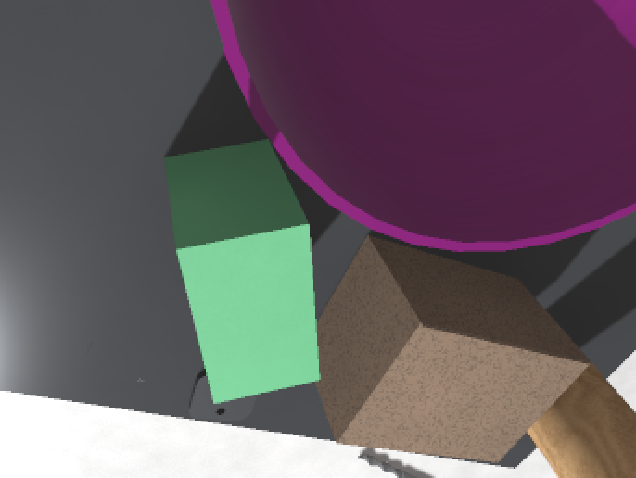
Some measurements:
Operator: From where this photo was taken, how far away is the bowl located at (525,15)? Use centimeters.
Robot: Close to 19.0 centimeters.
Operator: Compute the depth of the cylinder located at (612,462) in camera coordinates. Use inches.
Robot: Somewhere near 8.8 inches.
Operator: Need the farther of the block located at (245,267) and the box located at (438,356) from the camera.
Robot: That's the box.
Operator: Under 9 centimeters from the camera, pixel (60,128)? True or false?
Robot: false
